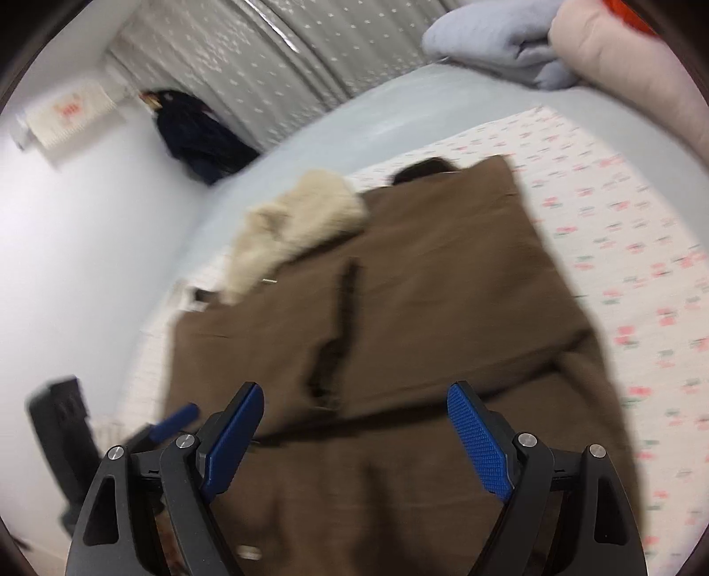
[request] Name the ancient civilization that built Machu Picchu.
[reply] Machu Picchu was built by the Inca civilization.
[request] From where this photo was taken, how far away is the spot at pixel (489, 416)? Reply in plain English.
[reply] About 8.3 cm from the camera.
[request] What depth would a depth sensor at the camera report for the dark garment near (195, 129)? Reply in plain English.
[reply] Looks like 140.8 cm.
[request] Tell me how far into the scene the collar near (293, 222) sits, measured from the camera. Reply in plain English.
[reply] Roughly 35.4 cm from the viewpoint.
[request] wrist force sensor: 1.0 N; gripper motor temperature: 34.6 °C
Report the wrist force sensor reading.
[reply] 1.0 N
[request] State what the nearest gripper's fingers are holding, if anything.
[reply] Nothing; they are open and empty.
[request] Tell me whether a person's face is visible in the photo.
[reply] No, none is visible.
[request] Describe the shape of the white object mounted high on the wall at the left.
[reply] Roughly rectangular
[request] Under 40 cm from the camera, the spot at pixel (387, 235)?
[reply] Yes.
